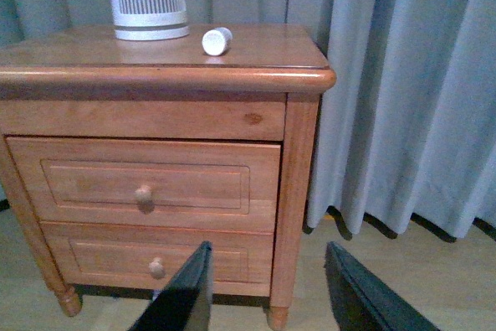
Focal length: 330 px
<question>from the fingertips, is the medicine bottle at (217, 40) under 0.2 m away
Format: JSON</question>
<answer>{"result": false}</answer>
